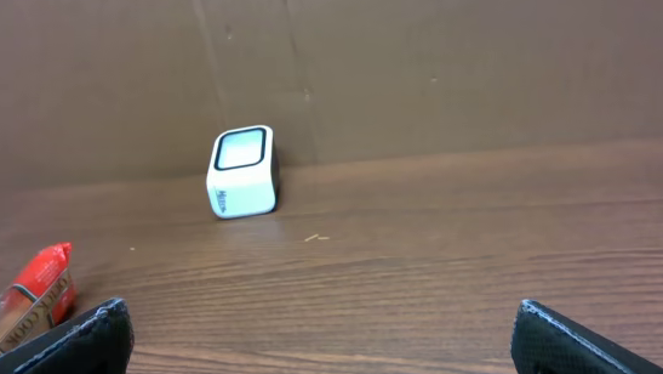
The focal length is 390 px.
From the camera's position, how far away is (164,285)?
0.430m

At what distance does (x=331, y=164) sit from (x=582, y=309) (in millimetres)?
408

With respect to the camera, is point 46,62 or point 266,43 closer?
point 266,43

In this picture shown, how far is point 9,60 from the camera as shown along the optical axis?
0.694 metres

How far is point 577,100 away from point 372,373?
1.548 feet

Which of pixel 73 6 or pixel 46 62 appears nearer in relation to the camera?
pixel 73 6

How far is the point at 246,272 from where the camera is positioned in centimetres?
42.5

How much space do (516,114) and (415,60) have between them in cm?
16.6

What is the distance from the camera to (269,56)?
0.596 metres

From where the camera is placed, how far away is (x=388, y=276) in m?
0.384

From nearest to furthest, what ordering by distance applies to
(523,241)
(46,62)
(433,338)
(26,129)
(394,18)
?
(433,338)
(523,241)
(394,18)
(46,62)
(26,129)

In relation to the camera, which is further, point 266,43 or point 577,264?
point 266,43

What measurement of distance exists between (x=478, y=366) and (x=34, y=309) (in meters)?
0.387

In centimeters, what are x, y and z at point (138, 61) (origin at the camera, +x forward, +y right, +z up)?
(64.3, -32.4, 21.1)

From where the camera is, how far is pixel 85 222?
612 millimetres

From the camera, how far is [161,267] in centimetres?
46.2

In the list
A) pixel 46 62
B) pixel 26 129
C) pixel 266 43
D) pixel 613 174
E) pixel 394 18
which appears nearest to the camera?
pixel 613 174

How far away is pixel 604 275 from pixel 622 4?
35.3cm

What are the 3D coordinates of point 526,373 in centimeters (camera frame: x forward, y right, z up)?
(9.1, 4.4, -4.2)

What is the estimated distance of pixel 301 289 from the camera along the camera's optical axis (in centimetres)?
38.6

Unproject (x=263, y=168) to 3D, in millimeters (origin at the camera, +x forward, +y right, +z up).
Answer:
(522, -91, 25)

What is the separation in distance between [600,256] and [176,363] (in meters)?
0.383

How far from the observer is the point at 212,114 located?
0.663 meters
